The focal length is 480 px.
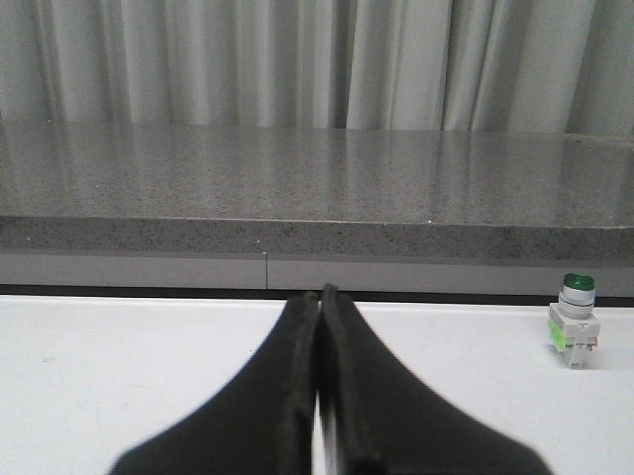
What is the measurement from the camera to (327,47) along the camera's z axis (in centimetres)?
103.8

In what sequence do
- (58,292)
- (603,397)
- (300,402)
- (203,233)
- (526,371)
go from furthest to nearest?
1. (58,292)
2. (203,233)
3. (526,371)
4. (603,397)
5. (300,402)

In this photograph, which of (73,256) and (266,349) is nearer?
(266,349)

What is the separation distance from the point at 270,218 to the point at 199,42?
66.1cm

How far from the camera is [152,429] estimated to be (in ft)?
1.180

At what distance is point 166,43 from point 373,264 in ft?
2.566

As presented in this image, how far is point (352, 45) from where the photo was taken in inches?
41.03

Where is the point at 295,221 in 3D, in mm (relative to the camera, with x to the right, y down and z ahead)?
(-23, 6, 510)

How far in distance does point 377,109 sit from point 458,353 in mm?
749

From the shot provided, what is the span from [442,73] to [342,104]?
224mm

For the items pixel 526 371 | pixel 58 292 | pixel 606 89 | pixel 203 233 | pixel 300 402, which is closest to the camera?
pixel 300 402

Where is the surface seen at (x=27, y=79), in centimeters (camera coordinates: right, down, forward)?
(-63.3, -29.6, 106.7)

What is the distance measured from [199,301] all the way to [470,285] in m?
0.302

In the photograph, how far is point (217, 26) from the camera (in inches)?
40.84

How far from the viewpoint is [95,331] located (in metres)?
0.480

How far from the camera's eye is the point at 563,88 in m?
1.088

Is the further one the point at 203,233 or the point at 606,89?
the point at 606,89

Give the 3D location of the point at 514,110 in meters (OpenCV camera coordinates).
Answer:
(0.459, -0.245, 1.140)

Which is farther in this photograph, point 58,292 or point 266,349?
point 58,292

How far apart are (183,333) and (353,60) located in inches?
29.52

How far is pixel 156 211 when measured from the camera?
1.743ft

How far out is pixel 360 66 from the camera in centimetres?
104.4

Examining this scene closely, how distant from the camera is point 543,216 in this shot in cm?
53.7
